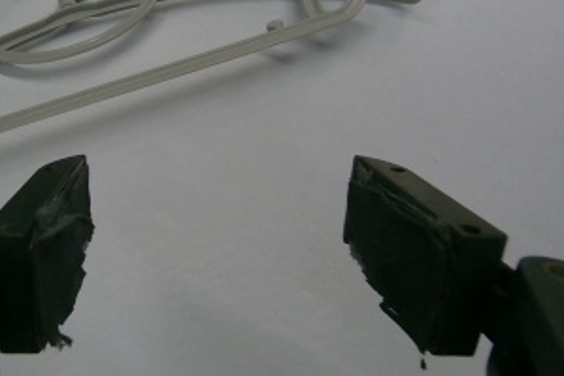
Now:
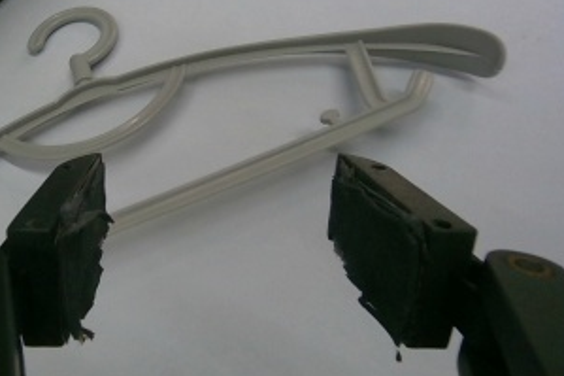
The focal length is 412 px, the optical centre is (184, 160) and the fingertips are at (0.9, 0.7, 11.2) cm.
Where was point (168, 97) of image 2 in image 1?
[141, 16]
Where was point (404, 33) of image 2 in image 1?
out of view
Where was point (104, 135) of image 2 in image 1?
[83, 45]
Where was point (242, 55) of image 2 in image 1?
out of view
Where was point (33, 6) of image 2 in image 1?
out of view
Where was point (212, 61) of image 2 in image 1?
out of view
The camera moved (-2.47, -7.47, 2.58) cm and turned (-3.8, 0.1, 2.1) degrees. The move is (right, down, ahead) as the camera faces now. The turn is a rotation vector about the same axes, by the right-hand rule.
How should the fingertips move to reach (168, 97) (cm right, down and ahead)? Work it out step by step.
Match in image 1: (141, 16)
Lens distortion: small
Without the rotation = (141, 16) rotated by (3.8, -0.1, -2.1) degrees = (133, -14)
Disparity in y = -14 − 97 = -111 px
Pixels from centre = -14 − 160 = -174 px
Depth = (focal length × move down − pixels from centre × move ahead) / disparity = (412 × (-7.47) − (-174) × 2.58) / (-111) = (-3077.64 − (-448.92)) / (-111) = -2628.72 / (-111) = 23.7 cm
Right of the camera = (x − centre x) × depth / focal length = (168 − 184) × 23.7 / 412 = -0.9 cm
Down from the camera = (y − centre y) × depth / focal length = (97 − 160) × 23.7 / 412 = -3.6 cm
Offset = (right, down, depth) − fingertips = (-0.9, -3.6, 23.7) − (0.9, 0.7, 11.2) = (-1.8, -4.3, 12.5) cm
Would closing now pinch that exact spot? no
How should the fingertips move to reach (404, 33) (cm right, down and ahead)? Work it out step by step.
Match in image 1: out of view, so can't triangulate
Depth by eye ≈ 22.6 cm
Right of the camera = (x − centre x) × depth / focal length = (404 − 184) × 22.6 / 412 = 12.1 cm
Down from the camera = (y − centre y) × depth / focal length = (33 − 160) × 22.6 / 412 = -7.0 cm
Offset = (right, down, depth) − fingertips = (12.1, -7.0, 22.6) − (0.9, 0.7, 11.2) = (11.2, -7.7, 11.4) cm
Would closing now pinch that exact spot? no
